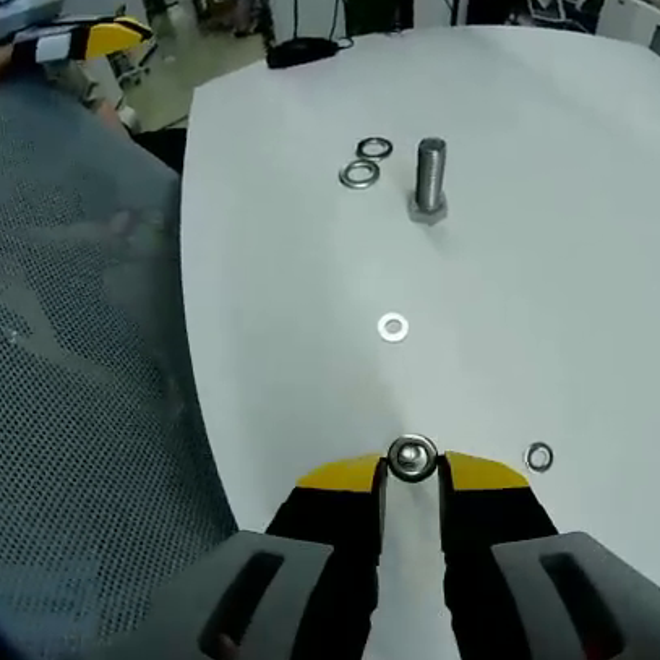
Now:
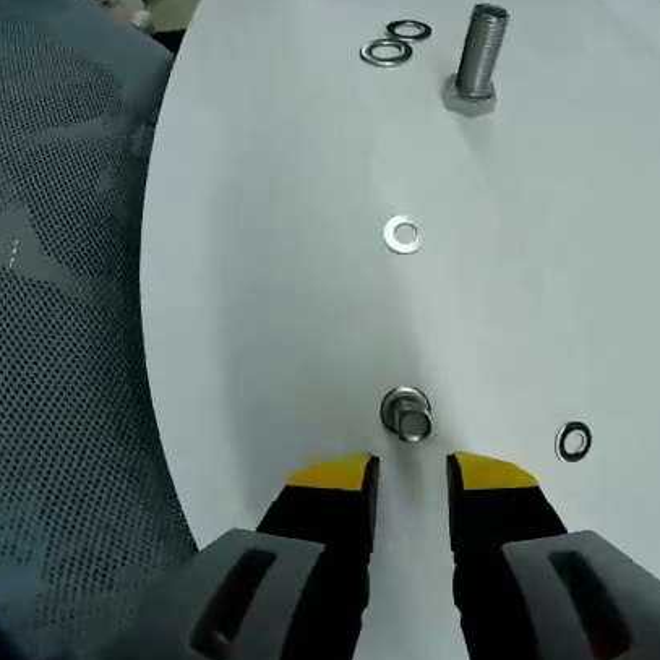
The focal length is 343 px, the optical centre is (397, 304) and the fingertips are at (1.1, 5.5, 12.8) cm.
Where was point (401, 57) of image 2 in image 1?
[371, 178]
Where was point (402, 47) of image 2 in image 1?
[372, 168]
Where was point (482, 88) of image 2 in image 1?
[436, 202]
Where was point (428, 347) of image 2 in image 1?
[420, 406]
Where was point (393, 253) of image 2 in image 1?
[386, 343]
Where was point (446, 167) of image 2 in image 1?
[416, 271]
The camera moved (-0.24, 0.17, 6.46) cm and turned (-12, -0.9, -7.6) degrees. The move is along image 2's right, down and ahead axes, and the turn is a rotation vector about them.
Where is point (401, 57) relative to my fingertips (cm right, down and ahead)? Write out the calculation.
In image 1: (371, 178)
Lens distortion: too large to triangulate
Depth ≈ 19.6 cm
Right of the camera ≈ 0.3 cm
Down from the camera ≈ -17.4 cm
Offset = (right, down, depth) - fingertips = (0.3, -17.4, 19.6) - (1.1, 5.5, 12.8) = (-0.8, -22.9, 6.8) cm
Between the fingers? no
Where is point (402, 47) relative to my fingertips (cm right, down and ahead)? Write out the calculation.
In image 1: (372, 168)
Lens distortion: too large to triangulate
Depth ≈ 20.0 cm
Right of the camera ≈ 0.4 cm
Down from the camera ≈ -18.8 cm
Offset = (right, down, depth) - fingertips = (0.4, -18.8, 20.0) - (1.1, 5.5, 12.8) = (-0.7, -24.3, 7.2) cm
Between the fingers? no
